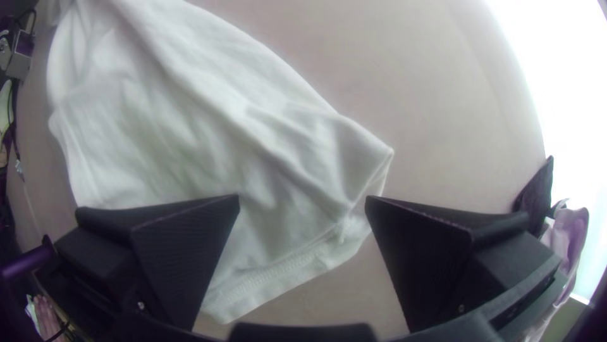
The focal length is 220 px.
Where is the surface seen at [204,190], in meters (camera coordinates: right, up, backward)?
(-0.055, -0.025, -0.109)

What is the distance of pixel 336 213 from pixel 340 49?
0.363ft

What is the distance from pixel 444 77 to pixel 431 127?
1.93 inches

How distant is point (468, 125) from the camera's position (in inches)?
6.17

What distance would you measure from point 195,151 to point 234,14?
4.15 inches

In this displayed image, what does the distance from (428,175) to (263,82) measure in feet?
0.461

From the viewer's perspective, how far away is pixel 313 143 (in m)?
0.115

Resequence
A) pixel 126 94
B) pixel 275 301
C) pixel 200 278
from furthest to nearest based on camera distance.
pixel 275 301 > pixel 126 94 > pixel 200 278

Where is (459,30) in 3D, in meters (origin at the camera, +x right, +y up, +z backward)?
(0.158, 0.117, -0.156)

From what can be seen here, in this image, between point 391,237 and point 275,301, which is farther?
point 275,301

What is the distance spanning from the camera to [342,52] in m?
0.145

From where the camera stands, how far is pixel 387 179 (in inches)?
5.88

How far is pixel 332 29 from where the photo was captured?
144 millimetres

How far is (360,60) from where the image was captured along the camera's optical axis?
0.479 ft

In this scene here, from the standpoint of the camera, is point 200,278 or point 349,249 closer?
point 200,278

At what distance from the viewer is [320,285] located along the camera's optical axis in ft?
0.480

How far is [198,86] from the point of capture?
106 mm

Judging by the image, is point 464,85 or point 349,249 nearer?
point 349,249

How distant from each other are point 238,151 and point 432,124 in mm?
145

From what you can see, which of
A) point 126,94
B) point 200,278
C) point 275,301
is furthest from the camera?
point 275,301

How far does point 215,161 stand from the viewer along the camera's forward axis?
0.356 ft

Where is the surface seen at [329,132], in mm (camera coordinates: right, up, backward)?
(14, 7, -119)

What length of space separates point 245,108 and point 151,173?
0.235 feet
